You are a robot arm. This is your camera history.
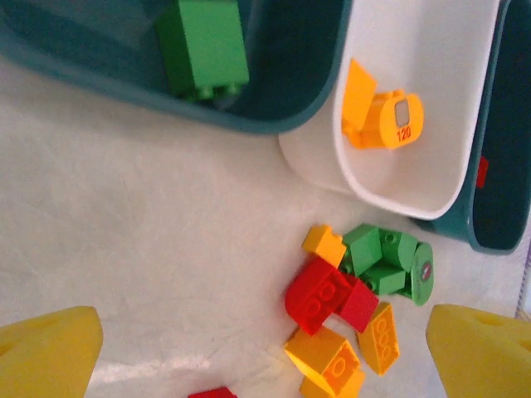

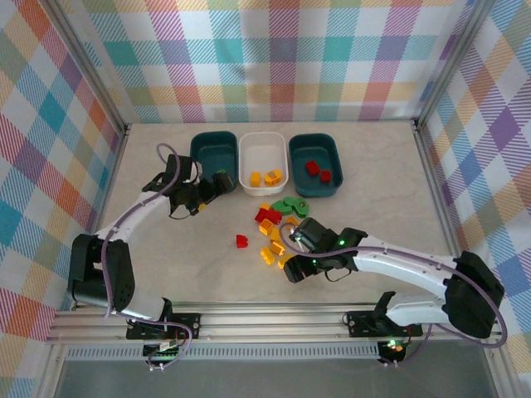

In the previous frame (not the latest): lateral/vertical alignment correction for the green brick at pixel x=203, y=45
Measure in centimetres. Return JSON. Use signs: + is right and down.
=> {"right_cm": -2.7, "down_cm": -7.1}
